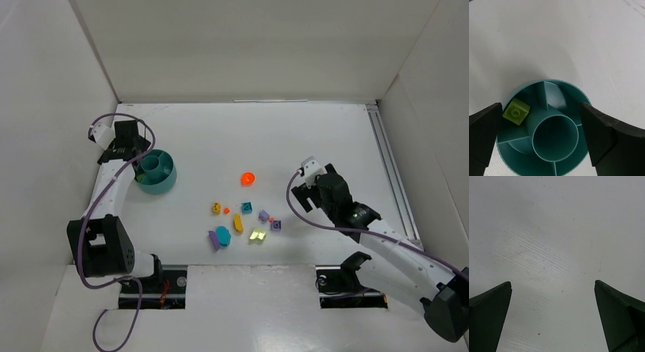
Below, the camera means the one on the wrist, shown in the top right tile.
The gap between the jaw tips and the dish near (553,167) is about 4.7 inches.
